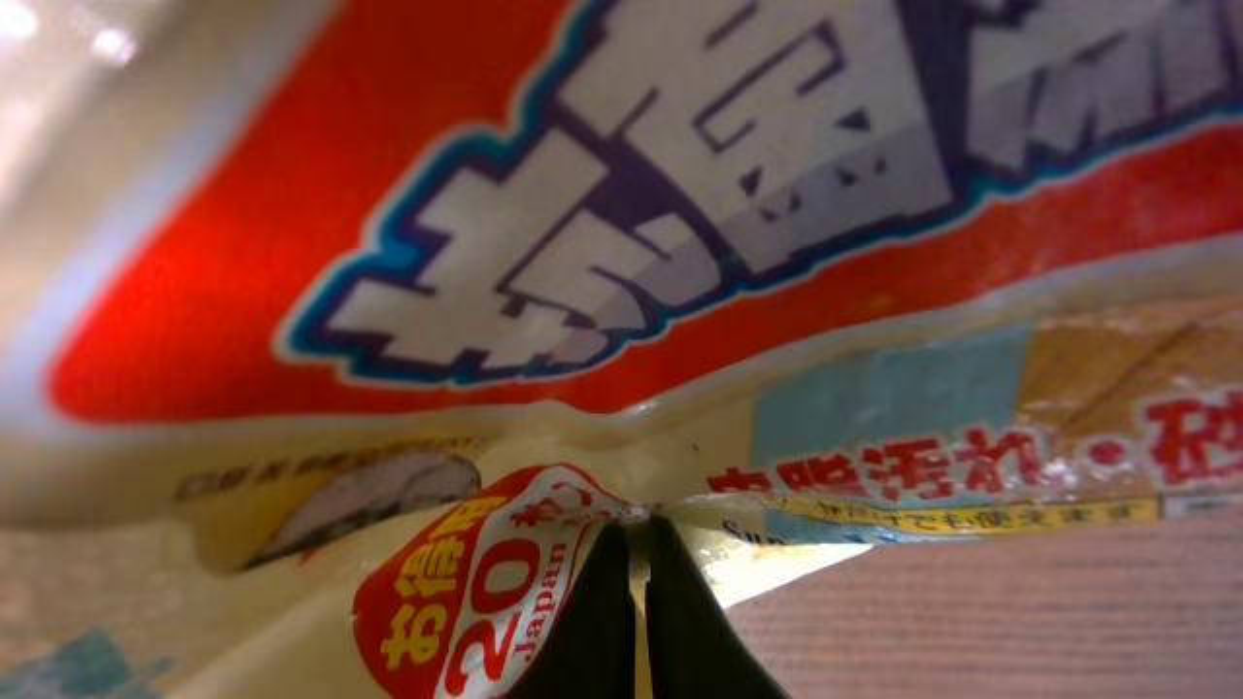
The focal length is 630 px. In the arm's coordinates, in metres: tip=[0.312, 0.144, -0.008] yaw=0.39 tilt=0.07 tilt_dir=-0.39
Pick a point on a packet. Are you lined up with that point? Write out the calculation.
Packet: pixel (758, 270)
Going straight down, the gripper lands at: (613, 556)
Offset right in the image ~ 0.018 m
Offset up in the image ~ 0.048 m
Image right, in the arm's axes = (cos(yaw), sin(yaw)) = (cos(0.39), sin(0.39)) = (0.925, 0.380)
Image up, in the arm's axes = (-sin(yaw), cos(yaw)) = (-0.380, 0.925)
Move = offset right * image right + offset up * image up = 0.018 * (0.925, 0.380) + 0.048 * (-0.380, 0.925) = (-0.002, 0.051) m
New position = tip + move = (0.312, 0.144) + (-0.002, 0.051) = (0.310, 0.195) m
Length of the move = sqrt((-0.002)**2 + 0.051**2) = 0.051 m
Lined up (within 0.02 m)? 0.051 >= 0.02, so no
